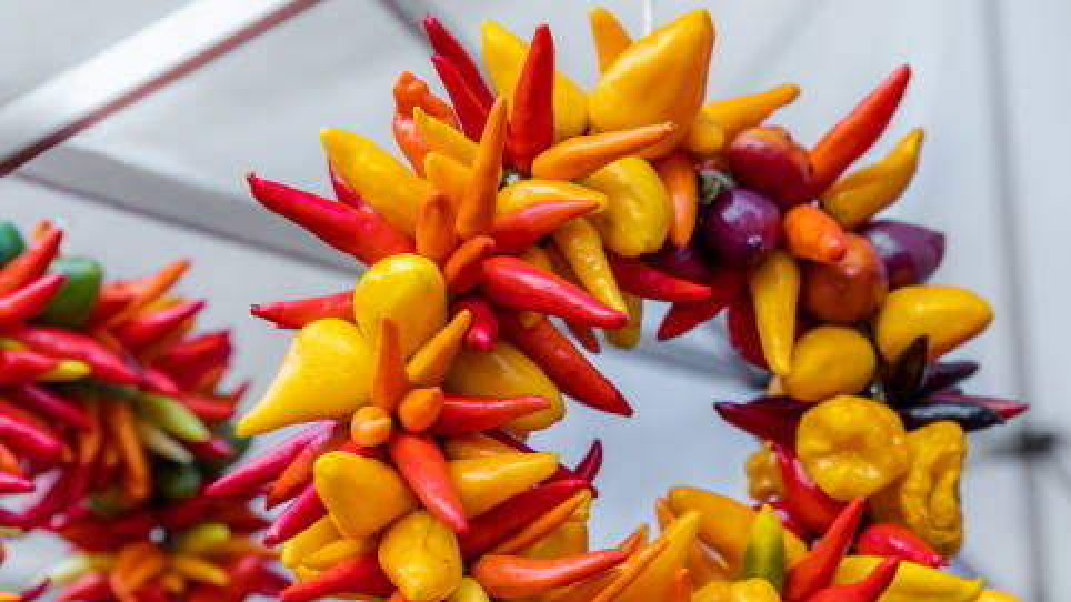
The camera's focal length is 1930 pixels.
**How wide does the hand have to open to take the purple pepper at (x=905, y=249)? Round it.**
I'd say 1in.

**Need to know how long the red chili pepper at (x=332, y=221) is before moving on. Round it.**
2in, roughly.

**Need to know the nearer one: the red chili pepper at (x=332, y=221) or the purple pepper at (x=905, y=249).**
Going with the red chili pepper.

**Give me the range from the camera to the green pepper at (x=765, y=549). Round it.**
26in, roughly.

